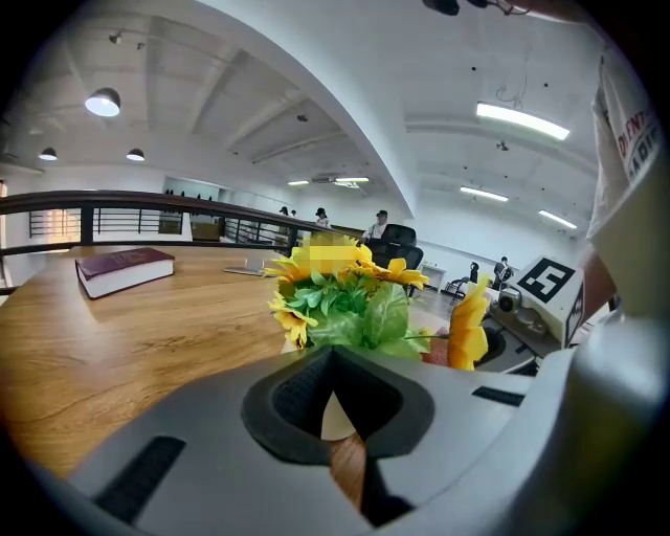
distance camera to the surface at <294, 285> (cm):
13.8
the surface at <338, 242> distance to camera (cm):
15.2
foreground pick, the surface at <319, 352> vs the surface at <352, 194>:
surface at <319, 352>
the surface at <395, 138> z distance from camera (cm):
204.5
